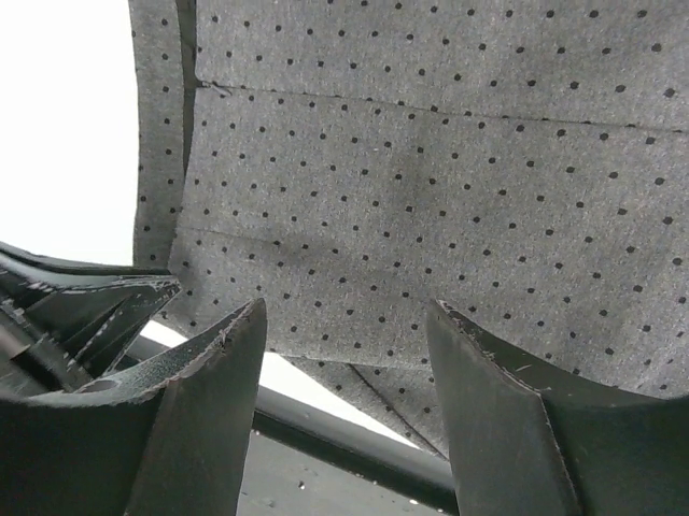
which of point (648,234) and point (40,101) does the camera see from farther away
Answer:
Point (40,101)
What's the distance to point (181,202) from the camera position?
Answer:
30.9 cm
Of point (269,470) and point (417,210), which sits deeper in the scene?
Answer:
Point (269,470)
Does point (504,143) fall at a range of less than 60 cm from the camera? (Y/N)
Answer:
Y
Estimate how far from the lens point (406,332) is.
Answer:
29.2 cm
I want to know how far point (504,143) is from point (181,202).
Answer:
22.6 cm
